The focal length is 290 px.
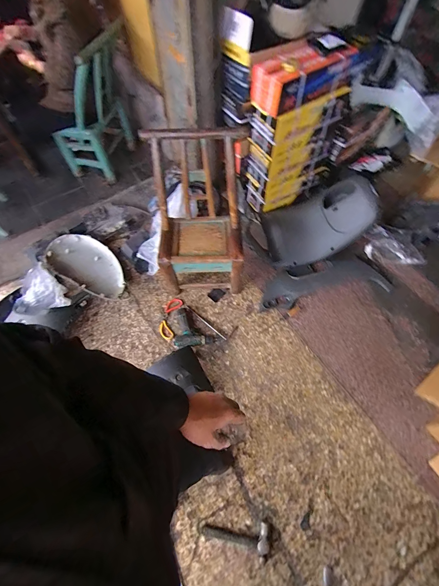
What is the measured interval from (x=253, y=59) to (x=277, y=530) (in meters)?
1.914

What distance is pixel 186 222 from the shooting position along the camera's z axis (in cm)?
138.4

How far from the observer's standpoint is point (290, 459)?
123.5cm

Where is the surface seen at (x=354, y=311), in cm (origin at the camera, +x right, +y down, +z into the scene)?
(71.3, 9.6, 152.4)

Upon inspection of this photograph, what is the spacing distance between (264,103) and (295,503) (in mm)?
1695

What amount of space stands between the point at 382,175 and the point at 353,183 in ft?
2.948

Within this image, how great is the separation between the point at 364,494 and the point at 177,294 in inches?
48.44

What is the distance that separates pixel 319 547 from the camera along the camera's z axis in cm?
111.2

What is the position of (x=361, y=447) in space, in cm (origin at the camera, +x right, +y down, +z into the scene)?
(62.1, 67.7, 125.0)

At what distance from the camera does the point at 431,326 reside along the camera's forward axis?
1.450 meters

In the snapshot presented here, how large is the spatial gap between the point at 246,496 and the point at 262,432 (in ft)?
0.836

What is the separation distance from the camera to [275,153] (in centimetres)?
140.2

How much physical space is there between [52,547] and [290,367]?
4.397ft

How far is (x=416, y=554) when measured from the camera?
1.102 metres

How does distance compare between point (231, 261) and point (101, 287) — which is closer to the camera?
point (231, 261)

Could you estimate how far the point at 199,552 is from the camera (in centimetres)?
110.0

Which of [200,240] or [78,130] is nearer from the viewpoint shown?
[200,240]

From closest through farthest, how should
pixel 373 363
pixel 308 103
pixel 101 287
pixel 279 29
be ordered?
pixel 279 29 → pixel 308 103 → pixel 373 363 → pixel 101 287

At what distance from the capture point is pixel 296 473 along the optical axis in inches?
47.78

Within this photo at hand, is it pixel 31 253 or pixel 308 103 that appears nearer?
pixel 308 103

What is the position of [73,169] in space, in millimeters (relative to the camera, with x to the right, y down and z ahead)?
(-925, -776, 1804)

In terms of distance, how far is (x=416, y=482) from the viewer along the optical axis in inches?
47.46

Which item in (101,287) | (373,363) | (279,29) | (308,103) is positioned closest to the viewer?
(279,29)
